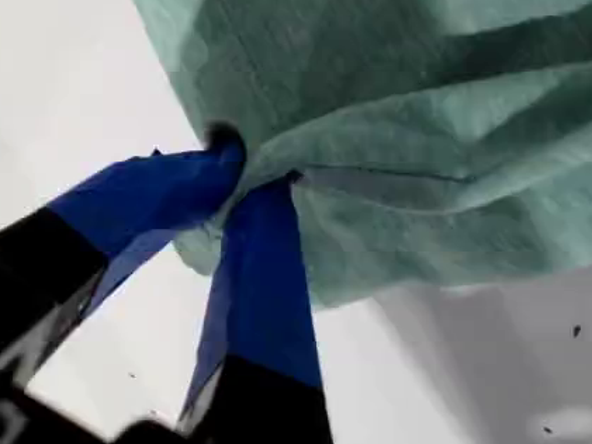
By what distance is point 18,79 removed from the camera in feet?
0.680

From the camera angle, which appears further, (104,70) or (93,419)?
(93,419)

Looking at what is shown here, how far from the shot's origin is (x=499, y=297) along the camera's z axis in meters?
0.166

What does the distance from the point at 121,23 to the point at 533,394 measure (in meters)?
0.140

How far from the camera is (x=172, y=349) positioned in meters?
0.235

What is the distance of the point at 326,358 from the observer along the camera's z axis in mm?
202

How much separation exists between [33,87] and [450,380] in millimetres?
148

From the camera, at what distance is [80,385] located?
10.80 inches

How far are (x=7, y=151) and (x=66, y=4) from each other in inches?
2.59

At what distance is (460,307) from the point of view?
0.173m

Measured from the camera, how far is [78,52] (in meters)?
0.190

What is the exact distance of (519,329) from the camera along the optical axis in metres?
0.168

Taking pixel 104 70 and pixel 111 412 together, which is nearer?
pixel 104 70

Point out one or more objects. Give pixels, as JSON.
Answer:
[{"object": "t-shirt", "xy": [463, 52]}]

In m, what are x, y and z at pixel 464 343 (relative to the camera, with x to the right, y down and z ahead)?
(0.042, 0.030, 0.178)

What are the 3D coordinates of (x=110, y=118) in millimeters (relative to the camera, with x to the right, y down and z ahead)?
(-54, -30, 197)

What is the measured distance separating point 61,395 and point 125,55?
0.540ft
